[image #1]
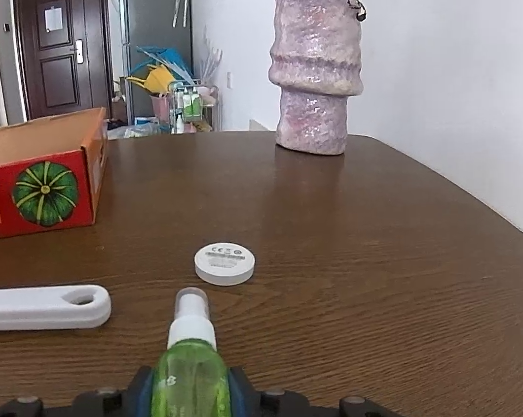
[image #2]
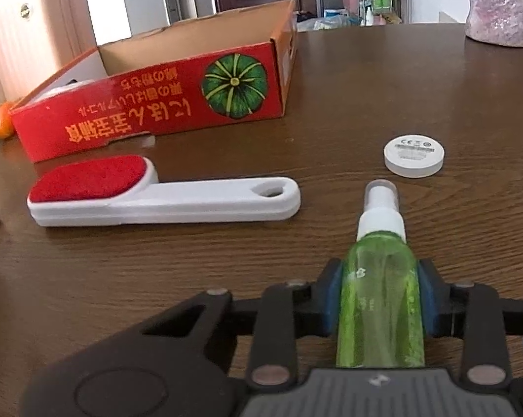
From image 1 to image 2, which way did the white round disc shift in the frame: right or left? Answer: right
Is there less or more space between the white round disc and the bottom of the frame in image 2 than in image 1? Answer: more
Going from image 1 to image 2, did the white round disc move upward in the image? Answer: yes
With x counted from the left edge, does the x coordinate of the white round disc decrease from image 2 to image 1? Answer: yes
